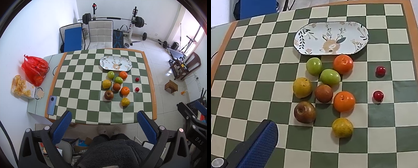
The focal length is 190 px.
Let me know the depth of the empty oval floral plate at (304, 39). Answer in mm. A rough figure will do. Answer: 723
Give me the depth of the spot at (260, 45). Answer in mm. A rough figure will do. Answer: 781
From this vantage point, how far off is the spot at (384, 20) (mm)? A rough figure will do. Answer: 685
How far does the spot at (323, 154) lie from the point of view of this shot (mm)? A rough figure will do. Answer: 517
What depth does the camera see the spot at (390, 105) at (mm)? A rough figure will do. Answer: 529
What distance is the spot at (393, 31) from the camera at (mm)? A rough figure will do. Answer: 647
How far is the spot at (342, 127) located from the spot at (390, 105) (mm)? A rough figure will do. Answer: 159
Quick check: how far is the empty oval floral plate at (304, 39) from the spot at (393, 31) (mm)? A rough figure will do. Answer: 339
